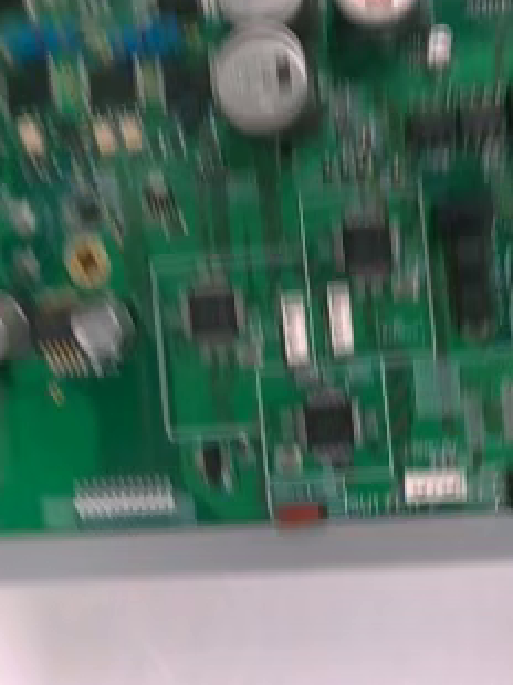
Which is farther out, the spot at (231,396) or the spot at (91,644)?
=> The spot at (91,644)
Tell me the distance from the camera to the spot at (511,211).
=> 7 in
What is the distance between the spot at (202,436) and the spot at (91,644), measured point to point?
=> 7 in
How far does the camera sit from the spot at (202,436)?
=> 7 in
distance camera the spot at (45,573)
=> 8 in
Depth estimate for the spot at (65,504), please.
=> 8 in
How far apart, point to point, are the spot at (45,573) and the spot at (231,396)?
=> 2 in
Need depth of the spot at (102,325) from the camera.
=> 7 in
